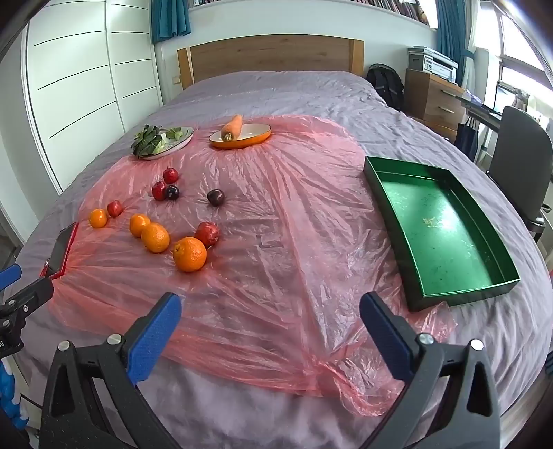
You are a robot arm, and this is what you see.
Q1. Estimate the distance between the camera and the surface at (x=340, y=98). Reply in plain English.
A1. The distance from the camera to the surface at (x=340, y=98) is 0.944 metres.

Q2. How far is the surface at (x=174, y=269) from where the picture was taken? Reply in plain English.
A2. By my estimate, the surface at (x=174, y=269) is 0.246 metres from the camera.

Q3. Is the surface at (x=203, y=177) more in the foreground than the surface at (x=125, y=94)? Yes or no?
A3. Yes

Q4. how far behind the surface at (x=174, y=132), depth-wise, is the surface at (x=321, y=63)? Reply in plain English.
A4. The distance from the camera to the surface at (x=321, y=63) minus the distance to the surface at (x=174, y=132) comes out to 0.668 metres.

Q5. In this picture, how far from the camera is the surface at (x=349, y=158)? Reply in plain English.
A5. In camera coordinates, the surface at (x=349, y=158) has a depth of 0.414 metres.

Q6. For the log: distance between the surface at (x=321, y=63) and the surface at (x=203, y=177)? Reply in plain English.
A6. The Euclidean distance from the surface at (x=321, y=63) to the surface at (x=203, y=177) measures 1.635 metres.

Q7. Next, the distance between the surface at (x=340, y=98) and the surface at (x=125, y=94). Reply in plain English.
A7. The surface at (x=340, y=98) and the surface at (x=125, y=94) are 1.479 metres apart.

